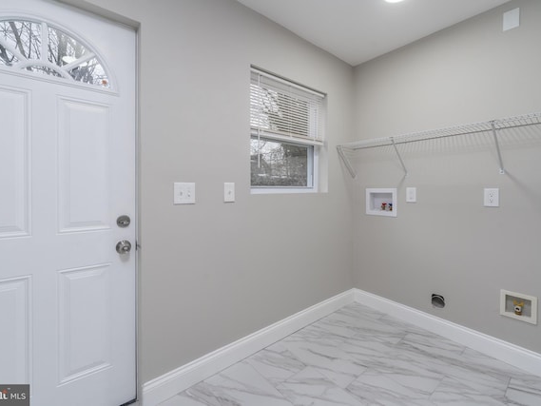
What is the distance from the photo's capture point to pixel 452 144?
2.04m

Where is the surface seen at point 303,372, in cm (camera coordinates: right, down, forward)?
(21, 107, 168)

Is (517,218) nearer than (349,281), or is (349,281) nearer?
(517,218)

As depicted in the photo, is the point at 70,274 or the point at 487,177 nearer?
the point at 70,274

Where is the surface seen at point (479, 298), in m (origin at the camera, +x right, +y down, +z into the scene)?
(1.50, 0.68, 1.92)

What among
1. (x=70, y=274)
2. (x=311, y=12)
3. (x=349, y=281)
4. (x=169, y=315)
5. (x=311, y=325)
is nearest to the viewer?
(x=70, y=274)

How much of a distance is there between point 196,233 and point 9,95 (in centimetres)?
102

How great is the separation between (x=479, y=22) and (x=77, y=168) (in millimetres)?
2697

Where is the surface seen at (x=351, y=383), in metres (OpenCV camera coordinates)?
(0.48, 1.07, 1.58)

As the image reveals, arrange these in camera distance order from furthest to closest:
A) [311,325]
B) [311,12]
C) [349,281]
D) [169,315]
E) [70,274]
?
1. [349,281]
2. [311,325]
3. [311,12]
4. [169,315]
5. [70,274]

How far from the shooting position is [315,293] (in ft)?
7.74

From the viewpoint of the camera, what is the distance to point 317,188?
2.45m

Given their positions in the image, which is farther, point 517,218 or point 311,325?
point 311,325

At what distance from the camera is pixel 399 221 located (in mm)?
2367

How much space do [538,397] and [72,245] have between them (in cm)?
258

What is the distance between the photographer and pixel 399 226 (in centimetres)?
237

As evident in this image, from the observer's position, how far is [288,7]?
70.6 inches

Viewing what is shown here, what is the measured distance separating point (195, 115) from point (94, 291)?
1077mm

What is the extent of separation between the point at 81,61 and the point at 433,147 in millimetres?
2383

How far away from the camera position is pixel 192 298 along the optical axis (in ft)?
5.19

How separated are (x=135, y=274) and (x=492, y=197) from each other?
233 cm

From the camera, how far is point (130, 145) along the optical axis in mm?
1395

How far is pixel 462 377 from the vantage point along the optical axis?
163 centimetres
